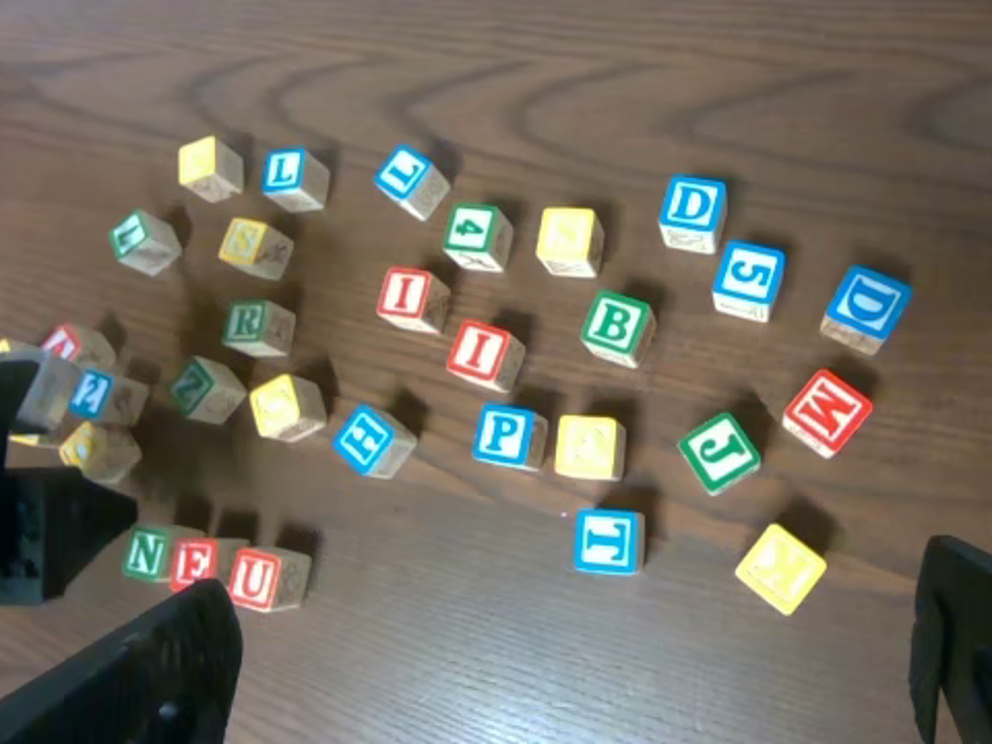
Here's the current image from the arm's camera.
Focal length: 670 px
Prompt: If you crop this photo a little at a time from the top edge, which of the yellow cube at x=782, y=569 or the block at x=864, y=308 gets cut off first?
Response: the block

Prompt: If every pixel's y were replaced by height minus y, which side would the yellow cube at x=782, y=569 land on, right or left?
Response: right

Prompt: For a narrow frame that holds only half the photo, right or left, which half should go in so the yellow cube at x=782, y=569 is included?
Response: right

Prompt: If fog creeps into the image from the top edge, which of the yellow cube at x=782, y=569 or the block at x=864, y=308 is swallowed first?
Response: the block

